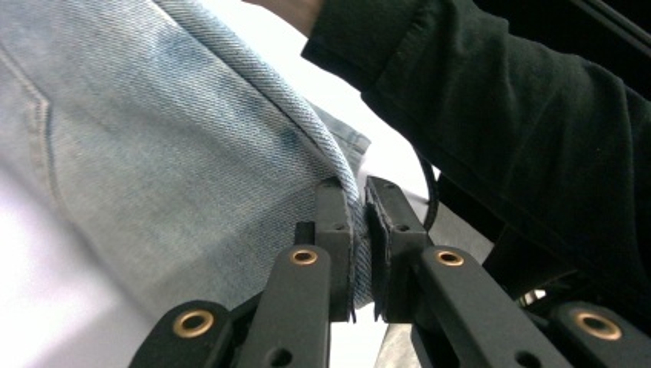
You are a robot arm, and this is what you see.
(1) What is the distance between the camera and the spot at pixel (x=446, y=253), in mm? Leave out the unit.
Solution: 71
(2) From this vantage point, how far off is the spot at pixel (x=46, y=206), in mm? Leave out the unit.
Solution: 172
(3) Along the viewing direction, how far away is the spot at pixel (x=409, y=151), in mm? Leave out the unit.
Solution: 446
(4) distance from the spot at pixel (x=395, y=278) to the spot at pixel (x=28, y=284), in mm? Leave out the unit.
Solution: 167
